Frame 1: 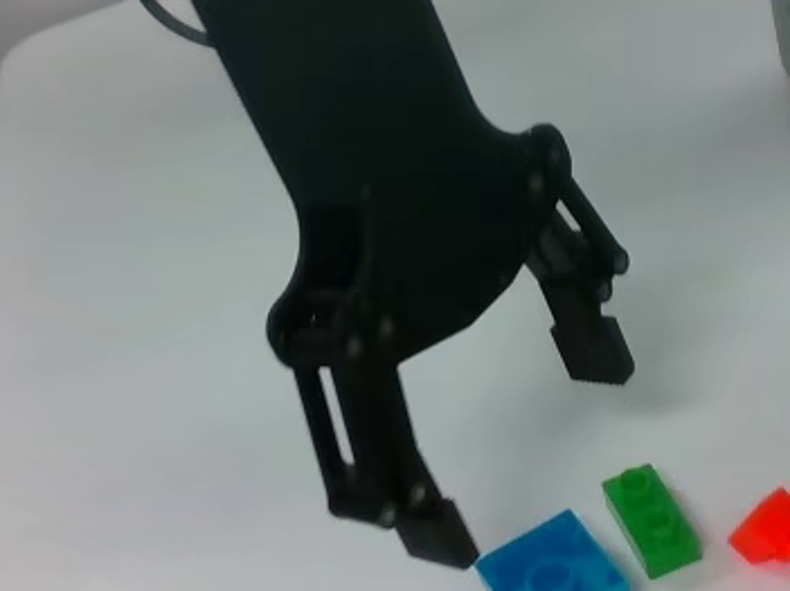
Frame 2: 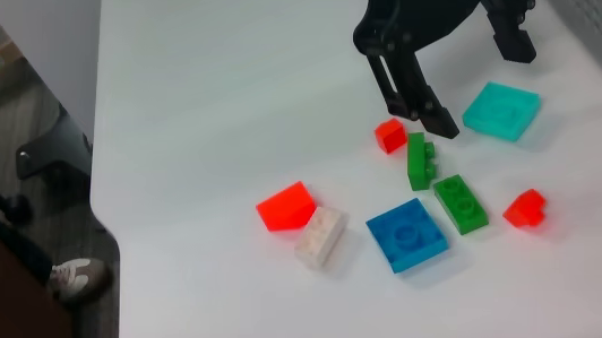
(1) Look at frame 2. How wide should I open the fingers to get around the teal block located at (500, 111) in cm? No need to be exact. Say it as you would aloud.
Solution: three centimetres
